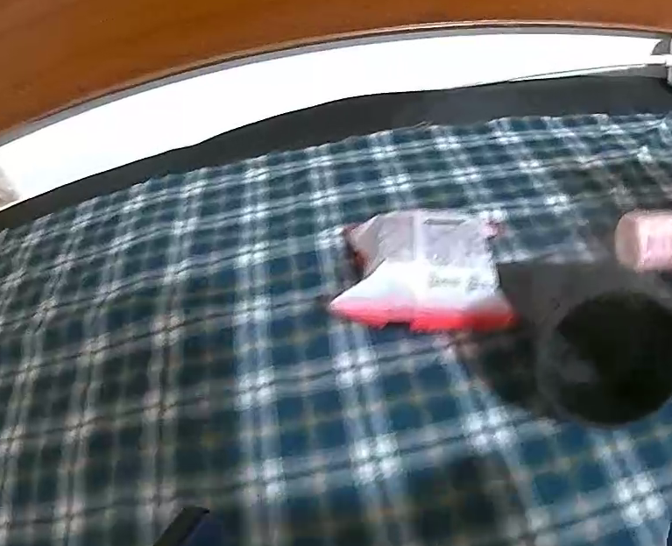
The surface at (x=449, y=261) — depth (inches)?
Answer:
7.5 inches
How far from the camera would you say the surface at (x=382, y=110) is (inches)?
Answer:
13.6 inches
I need the depth offset of the surface at (x=304, y=175) relative to the surface at (x=215, y=507), please. (in inches)
Answer:
5.7 inches
Estimate the distance between the camera and the surface at (x=540, y=63). (in inches)
Answer:
14.0 inches
Tell me the distance from the viewpoint to the surface at (x=526, y=35). (in inches)
Answer:
13.5 inches
Determine whether the surface at (x=276, y=4) is located at a distance greater than 28 inches from the camera.
Answer:
No
